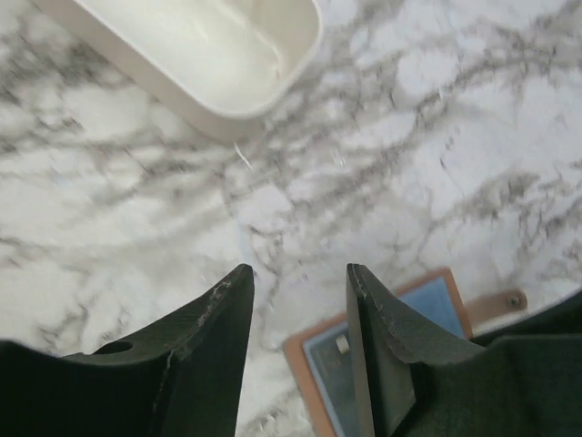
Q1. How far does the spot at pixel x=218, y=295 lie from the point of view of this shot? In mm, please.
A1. About 110 mm.

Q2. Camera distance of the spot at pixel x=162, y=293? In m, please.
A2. About 0.296 m.

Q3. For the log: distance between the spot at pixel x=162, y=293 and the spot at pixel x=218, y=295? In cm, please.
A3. About 20.4 cm.

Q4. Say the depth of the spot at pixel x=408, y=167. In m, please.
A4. About 0.342 m.

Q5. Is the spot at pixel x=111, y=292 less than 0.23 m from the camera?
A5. Nope.

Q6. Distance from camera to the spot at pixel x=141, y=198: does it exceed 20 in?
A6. Nope.

